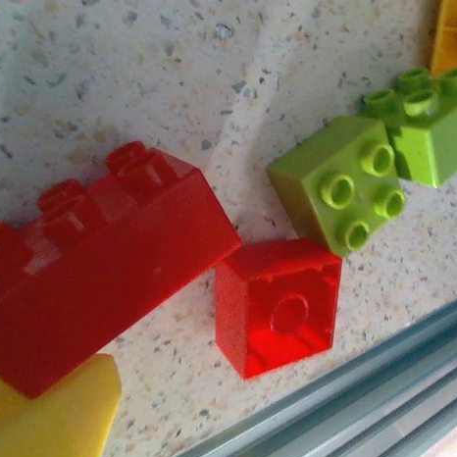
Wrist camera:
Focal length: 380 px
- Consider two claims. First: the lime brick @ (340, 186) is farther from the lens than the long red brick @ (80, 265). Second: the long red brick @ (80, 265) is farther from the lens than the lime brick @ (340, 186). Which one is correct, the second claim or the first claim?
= the first claim
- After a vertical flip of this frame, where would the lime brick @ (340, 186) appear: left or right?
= right
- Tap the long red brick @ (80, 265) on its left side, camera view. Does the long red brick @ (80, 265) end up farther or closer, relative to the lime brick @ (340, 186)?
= closer
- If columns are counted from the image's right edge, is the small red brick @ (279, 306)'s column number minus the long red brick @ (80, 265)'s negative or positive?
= negative
